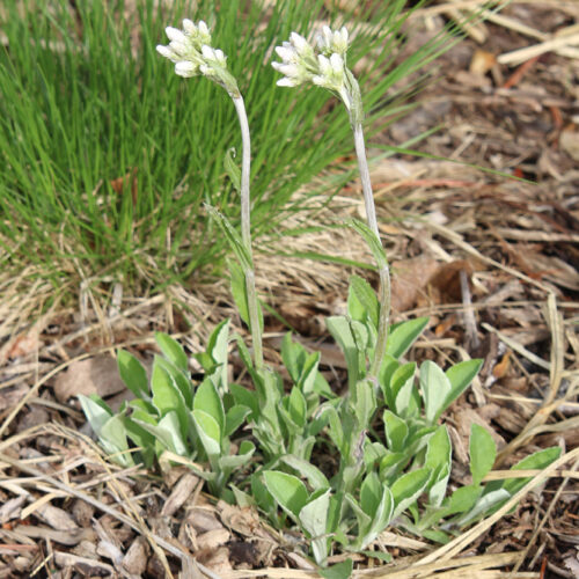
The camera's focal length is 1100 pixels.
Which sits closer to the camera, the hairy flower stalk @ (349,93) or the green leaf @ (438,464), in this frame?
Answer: The hairy flower stalk.
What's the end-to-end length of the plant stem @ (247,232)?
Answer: 9.7 centimetres.
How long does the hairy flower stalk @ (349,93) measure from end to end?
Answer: 10.7 centimetres.
